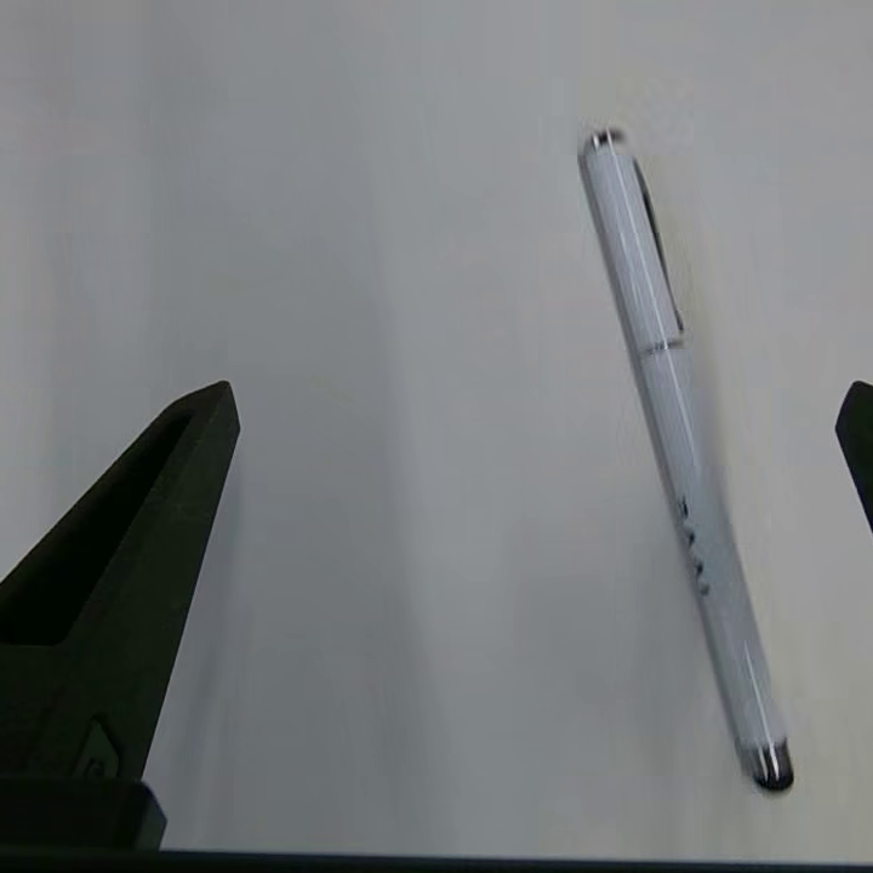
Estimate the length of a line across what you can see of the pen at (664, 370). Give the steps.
Physical span ≈ 16.3 cm
Endpoints: (601, 131), (775, 790)
Apparent span = √((775 - 601)² + (790 - 131)²) = 682 px
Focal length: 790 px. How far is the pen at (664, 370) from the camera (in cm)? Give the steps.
Depth = focal length · physical span / apparent span = 790 · 16.3 / 682 = 18.9 cm
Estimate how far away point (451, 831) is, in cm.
17.1
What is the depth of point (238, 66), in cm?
19.1
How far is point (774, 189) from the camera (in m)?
0.200
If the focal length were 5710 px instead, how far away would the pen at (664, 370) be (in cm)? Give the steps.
Depth = focal length · physical span / apparent span = 5710 · 16.3 / 682 = 136.5 cm
